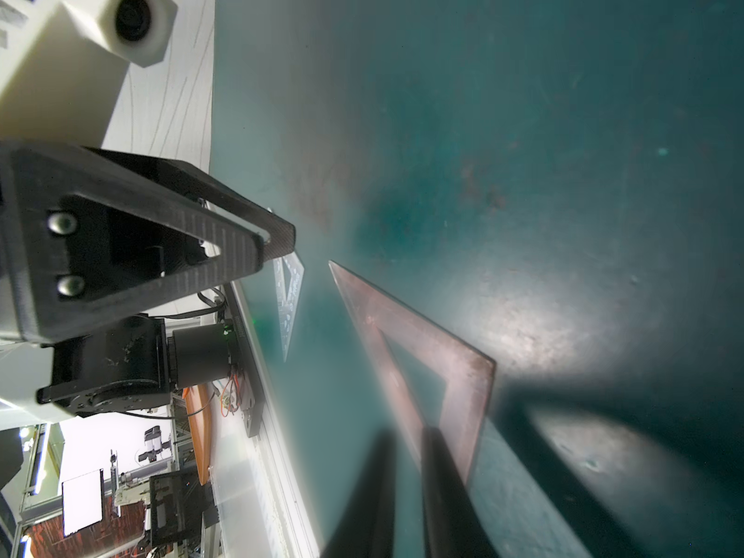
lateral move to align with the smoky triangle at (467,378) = 2.5 centimeters right
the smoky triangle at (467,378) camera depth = 11.4 centimeters
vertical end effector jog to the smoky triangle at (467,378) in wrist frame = 0.5 centimeters up
